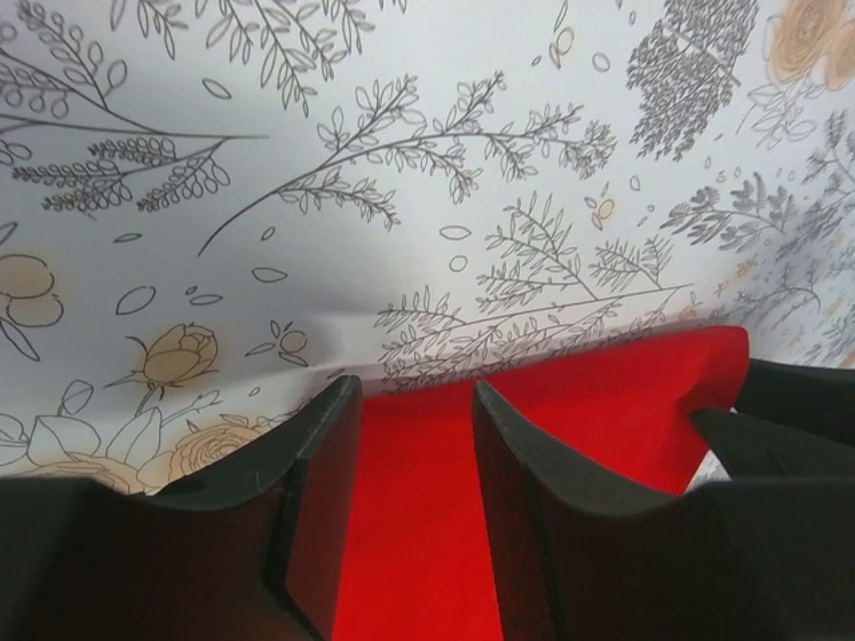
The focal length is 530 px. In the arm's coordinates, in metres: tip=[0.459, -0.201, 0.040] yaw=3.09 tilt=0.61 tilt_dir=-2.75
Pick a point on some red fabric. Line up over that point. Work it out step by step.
Red fabric: at (417, 581)
Where the gripper would land: (375, 347)
Error right in the picture ≈ -0.001 m
Error up in the picture ≈ -0.099 m
Picture right, in the arm's axes = (cos(yaw), sin(yaw)) = (cos(3.09), sin(3.09)) = (-0.999, 0.052)
Picture up, in the arm's axes = (-sin(yaw), cos(yaw)) = (-0.052, -0.999)
Move = error right · picture right + error up · picture up = -0.001 · (-0.999, 0.052) + (-0.099) · (-0.052, -0.999) = (0.006, 0.099) m
Goal = tip + move = (0.459, -0.201) + (0.006, 0.099) = (0.465, -0.102) m
Length of the move = √(0.006² + 0.099²) = 0.099 m
Lined up before moving (within 0.02 m)? 0.099 ≥ 0.02, so no
